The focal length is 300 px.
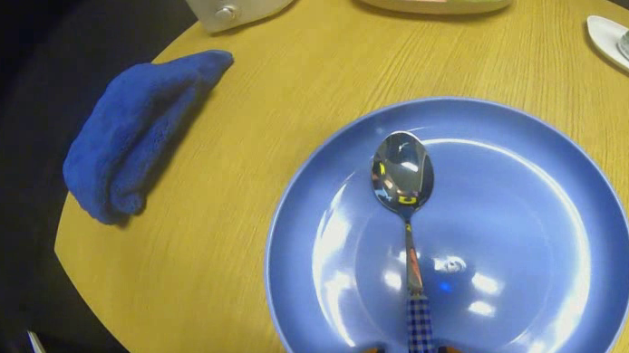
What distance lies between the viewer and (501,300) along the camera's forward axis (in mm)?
123

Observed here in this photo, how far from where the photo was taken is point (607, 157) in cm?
14.0

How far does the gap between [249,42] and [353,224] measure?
0.295 meters

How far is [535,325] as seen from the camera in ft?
0.355

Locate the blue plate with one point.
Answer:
[556,197]

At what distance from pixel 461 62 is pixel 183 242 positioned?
282 mm

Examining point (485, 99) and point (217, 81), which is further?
point (217, 81)

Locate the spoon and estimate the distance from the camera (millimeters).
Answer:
(405, 197), 157 millimeters

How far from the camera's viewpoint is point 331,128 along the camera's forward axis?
219 millimetres

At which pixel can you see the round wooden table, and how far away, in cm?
[211,262], 20.6 cm

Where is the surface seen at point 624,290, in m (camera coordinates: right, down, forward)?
(0.159, 0.062, 0.080)

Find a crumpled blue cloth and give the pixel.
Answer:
(133, 132)

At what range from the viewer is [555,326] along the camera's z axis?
101 millimetres

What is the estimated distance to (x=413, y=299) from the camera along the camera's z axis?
0.412 feet

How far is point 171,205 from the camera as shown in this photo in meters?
0.246

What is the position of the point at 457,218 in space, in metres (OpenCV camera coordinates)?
(0.080, 0.026, 0.151)

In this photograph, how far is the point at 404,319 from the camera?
5.35 inches

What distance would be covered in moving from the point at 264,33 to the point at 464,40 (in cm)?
23.0

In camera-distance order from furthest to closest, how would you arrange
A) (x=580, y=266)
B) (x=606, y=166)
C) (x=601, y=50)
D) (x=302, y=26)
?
(x=302, y=26) > (x=601, y=50) > (x=606, y=166) > (x=580, y=266)

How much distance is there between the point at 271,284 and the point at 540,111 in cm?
22.8

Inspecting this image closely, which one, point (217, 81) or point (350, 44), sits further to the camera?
point (217, 81)
